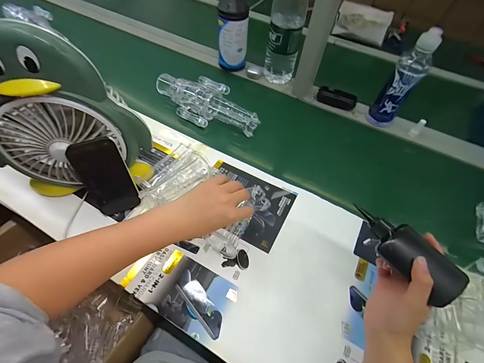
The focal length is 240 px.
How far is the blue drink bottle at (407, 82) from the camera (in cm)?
60.0
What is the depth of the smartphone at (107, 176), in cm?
44.0
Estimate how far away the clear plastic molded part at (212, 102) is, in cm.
64.3
